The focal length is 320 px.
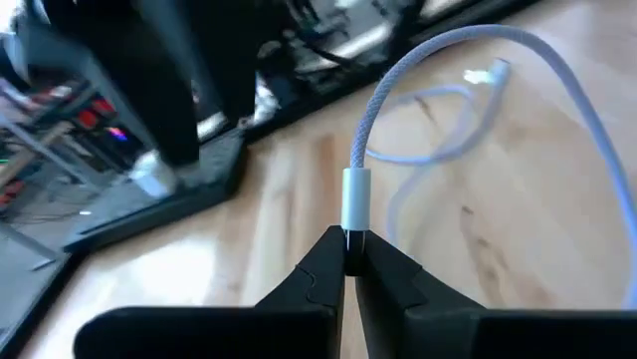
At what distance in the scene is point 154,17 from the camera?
0.085 meters

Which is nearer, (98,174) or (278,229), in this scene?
(278,229)

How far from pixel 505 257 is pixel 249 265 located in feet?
0.635

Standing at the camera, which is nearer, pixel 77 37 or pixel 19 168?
pixel 77 37

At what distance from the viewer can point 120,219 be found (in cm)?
40.5

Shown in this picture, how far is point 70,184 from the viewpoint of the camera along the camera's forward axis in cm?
308.6

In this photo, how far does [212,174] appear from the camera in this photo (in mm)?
372

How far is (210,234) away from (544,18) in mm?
398

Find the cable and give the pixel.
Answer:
(470,34)

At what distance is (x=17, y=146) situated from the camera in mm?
2743

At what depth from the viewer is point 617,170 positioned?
6.97 inches

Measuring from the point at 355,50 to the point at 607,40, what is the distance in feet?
0.846

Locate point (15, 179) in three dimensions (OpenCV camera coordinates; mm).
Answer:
(-2683, -18, 2807)

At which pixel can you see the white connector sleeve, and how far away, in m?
(355, 194), 0.093 m

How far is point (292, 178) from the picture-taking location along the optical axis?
0.338 m

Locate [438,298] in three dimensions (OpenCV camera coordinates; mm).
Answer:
(22, 22, 60)

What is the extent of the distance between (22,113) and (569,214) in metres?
3.650

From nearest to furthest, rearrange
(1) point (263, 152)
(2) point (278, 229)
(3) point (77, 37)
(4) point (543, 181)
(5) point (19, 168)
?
(3) point (77, 37) < (4) point (543, 181) < (2) point (278, 229) < (1) point (263, 152) < (5) point (19, 168)

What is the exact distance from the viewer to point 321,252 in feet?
0.268
